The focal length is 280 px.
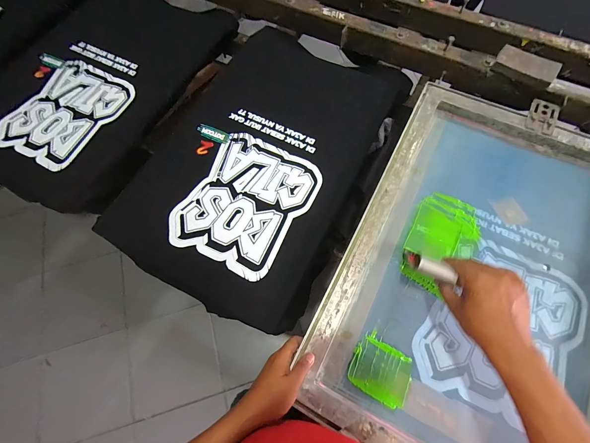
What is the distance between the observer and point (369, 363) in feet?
1.442

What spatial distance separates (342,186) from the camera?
561 millimetres

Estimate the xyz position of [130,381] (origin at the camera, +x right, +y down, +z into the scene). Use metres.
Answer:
(-0.718, 0.698, 1.216)

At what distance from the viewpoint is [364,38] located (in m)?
0.655

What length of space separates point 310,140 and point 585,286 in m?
0.549

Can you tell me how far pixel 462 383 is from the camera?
42.4 cm

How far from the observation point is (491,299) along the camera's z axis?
0.320 m

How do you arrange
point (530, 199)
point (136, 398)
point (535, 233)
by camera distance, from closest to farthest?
point (535, 233) < point (530, 199) < point (136, 398)

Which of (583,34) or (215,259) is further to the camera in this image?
(583,34)

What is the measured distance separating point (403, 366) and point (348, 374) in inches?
3.39

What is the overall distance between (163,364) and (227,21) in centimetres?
136.8

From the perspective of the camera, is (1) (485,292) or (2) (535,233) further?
(2) (535,233)

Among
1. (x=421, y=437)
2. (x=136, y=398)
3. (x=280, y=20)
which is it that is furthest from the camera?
(x=136, y=398)

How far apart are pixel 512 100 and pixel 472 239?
35.7 cm

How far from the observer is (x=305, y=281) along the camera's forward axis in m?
0.518

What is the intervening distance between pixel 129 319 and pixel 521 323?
4.960 ft

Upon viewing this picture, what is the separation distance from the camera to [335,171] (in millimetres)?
565

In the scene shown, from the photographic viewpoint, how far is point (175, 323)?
1371 millimetres

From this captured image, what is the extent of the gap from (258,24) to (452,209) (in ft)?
2.312

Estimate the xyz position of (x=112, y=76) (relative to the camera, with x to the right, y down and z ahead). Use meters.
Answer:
(-0.434, -0.346, 0.664)

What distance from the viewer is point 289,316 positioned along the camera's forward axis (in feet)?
1.624

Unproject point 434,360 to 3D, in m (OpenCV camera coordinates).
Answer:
(0.219, 0.219, 0.438)

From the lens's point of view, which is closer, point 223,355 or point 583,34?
point 583,34
